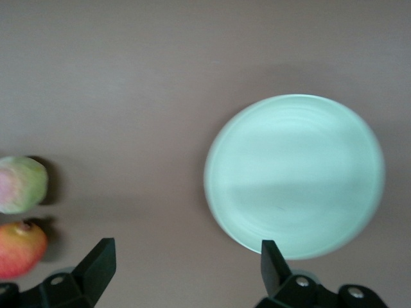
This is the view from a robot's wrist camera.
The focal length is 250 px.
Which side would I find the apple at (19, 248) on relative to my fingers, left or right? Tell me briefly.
Measured against the claw, the apple at (19, 248) lies left.
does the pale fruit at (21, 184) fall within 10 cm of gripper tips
No.
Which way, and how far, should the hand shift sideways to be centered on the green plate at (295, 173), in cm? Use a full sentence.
To line the gripper up with the green plate at (295, 173), it needs to move 13.5 cm right.
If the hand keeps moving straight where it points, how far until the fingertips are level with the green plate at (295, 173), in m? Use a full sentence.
The green plate at (295, 173) lies ahead of the gripper tips, along the gripper axis, by 0.181 m.
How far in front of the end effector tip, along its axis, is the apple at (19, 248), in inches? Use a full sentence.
Counting only the direction the gripper points, the apple at (19, 248) is ahead of the jaw tips by 6.7 in.
